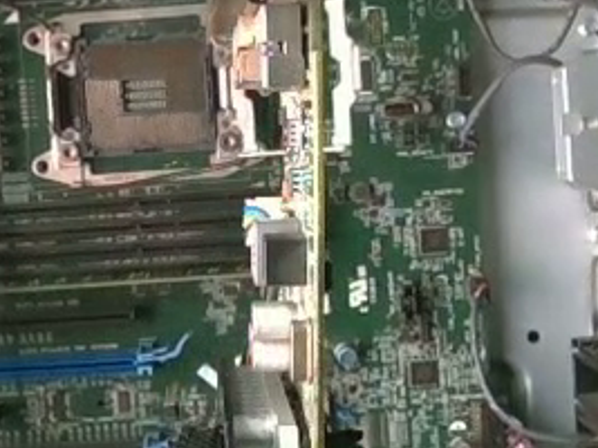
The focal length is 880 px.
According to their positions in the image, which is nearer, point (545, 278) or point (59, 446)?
point (59, 446)

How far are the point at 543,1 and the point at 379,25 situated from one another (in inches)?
3.13

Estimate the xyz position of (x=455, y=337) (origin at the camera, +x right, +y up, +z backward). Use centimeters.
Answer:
(6.9, -5.0, -40.0)

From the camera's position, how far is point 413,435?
15.78 inches

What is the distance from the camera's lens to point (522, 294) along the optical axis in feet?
1.358

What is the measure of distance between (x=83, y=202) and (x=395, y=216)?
0.137 metres

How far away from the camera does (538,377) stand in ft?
1.365

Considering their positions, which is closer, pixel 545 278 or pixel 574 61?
pixel 574 61

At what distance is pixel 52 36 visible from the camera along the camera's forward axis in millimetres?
373

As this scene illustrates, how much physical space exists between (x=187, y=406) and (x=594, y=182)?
0.641 feet

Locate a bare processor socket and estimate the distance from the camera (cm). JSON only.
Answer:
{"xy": [124, 113], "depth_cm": 38.0}

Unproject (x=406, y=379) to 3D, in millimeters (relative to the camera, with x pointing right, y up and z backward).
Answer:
(47, -69, -399)

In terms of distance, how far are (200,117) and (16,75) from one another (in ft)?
0.273

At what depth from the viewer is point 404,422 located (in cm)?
40.0

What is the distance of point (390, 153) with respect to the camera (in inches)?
15.44

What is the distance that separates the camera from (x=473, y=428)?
40.2cm

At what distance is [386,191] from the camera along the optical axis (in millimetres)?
393

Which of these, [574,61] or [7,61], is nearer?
[574,61]
